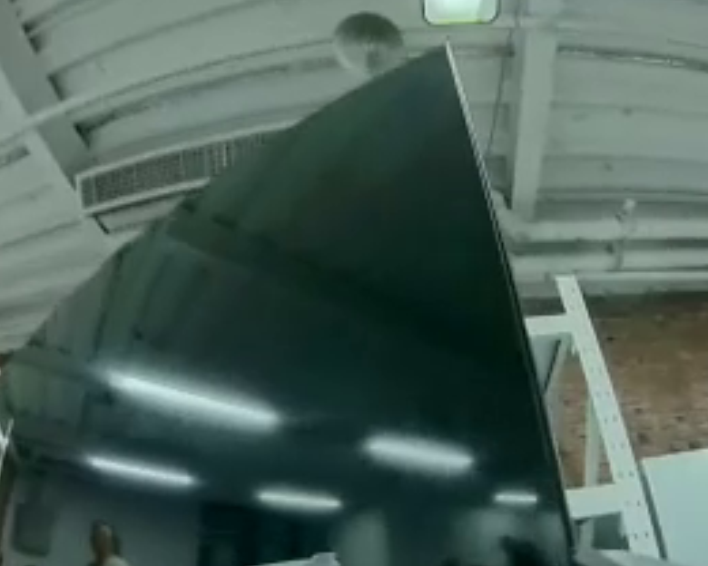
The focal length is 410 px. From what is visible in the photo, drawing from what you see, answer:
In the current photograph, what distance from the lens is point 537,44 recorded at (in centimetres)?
114.5

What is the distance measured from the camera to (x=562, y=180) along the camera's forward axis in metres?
1.691

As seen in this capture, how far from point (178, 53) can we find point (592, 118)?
5.359 ft

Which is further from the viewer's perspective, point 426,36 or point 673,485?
point 426,36

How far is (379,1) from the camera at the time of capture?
4.352 ft

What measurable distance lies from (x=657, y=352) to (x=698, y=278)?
1.378ft

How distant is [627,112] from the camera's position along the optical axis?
1.423 metres

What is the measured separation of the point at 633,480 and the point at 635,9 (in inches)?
61.57

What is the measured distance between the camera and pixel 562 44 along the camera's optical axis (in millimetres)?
1305

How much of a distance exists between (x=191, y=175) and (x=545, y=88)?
1.293 m

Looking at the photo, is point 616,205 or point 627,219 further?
point 616,205

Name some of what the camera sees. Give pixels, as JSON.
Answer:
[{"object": "screen", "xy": [396, 442]}]

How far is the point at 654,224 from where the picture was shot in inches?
52.03

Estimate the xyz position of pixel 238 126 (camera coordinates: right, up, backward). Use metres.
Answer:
(-0.490, 0.652, -1.725)

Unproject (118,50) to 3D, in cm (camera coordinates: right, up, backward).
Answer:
(-94.0, 91.6, -149.8)

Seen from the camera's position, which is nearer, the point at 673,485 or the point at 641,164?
the point at 673,485

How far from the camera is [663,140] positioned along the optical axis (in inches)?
57.52

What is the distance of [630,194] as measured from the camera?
1673 millimetres
